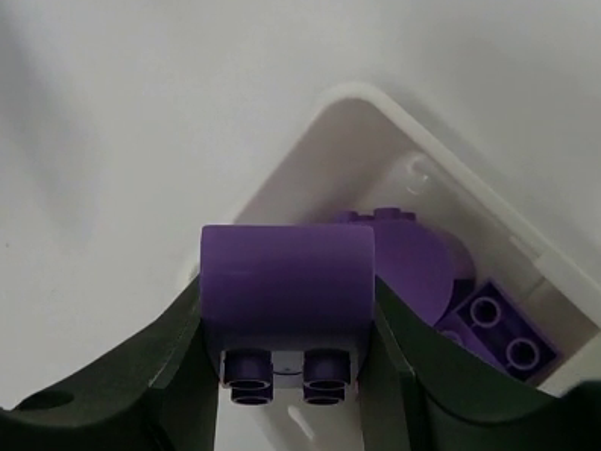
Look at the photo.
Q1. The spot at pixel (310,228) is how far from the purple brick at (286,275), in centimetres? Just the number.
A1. 1.0

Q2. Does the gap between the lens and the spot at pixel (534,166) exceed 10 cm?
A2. Yes.

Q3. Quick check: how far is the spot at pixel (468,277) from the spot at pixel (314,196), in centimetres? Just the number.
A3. 5.9

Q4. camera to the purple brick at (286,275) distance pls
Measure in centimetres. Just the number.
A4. 11.0

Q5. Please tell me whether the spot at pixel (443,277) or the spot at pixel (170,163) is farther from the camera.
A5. spot at pixel (170,163)

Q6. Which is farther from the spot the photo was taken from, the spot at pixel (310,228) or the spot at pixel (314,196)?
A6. spot at pixel (314,196)

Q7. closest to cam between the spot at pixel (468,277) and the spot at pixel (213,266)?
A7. spot at pixel (213,266)

